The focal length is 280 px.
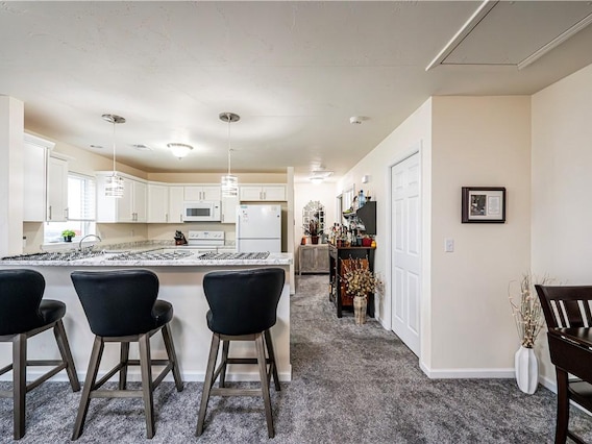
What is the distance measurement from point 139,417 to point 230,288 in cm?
117

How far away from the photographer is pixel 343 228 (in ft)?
16.2

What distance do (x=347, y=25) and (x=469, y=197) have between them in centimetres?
168

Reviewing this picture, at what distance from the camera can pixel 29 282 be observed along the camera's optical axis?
1.75 m

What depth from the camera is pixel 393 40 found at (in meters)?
1.63

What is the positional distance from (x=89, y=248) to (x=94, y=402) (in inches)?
89.7

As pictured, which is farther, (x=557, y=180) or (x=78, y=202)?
(x=78, y=202)

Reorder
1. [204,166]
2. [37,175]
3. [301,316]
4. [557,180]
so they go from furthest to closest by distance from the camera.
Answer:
[204,166] → [301,316] → [37,175] → [557,180]

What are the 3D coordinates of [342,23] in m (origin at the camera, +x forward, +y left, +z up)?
(1.49, -0.24, 1.05)

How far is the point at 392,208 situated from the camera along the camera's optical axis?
136 inches

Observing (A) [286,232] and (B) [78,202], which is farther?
(A) [286,232]

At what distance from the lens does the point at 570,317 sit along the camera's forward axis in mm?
1704

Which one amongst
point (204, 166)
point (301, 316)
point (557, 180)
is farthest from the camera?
point (204, 166)

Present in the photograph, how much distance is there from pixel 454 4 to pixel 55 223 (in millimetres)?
4608

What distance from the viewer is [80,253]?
2505mm

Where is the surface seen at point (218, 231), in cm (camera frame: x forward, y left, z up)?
(560, 156, -20)

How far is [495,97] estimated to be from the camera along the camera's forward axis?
2.40 m

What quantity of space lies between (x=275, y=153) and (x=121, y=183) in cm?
212

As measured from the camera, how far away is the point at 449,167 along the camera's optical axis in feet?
7.90

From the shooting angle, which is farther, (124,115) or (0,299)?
(124,115)

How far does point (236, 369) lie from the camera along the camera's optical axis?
2.36 metres

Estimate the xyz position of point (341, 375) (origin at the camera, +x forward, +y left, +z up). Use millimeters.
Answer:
(2451, -389, -1333)

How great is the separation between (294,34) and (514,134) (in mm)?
2045
